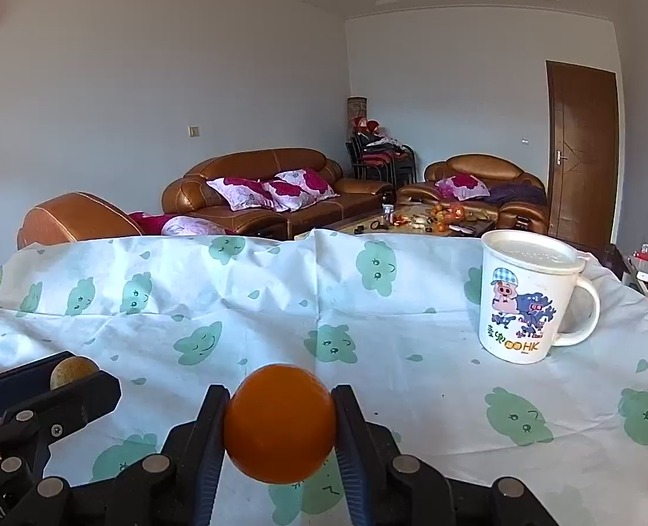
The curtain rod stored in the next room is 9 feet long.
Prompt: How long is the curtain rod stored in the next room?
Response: It is 9 feet long.

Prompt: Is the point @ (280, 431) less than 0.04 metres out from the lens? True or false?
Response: False

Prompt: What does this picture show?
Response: It shows a gripper holding a round orange object over a cloth-covered surface with a mug on it, in a living room with brown sofas.

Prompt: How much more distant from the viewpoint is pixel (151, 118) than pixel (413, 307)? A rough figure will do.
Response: Estimated 2.04 metres.

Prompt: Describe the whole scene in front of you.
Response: A black gripper holds a round orange object above a white cloth printed with smiling green shapes, and a white cartoon mug stands on the cloth to the right. Behind it is a living room with brown sofas, pink and white cushions, a low table covered with small items and some stacked chairs. A brown door is set in the pale wall at the right.

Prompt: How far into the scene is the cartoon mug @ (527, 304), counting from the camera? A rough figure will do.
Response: Roughly 0.25 metres from the viewpoint.

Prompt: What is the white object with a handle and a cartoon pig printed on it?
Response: It is a mug.

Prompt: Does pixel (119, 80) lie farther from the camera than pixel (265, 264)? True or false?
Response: True

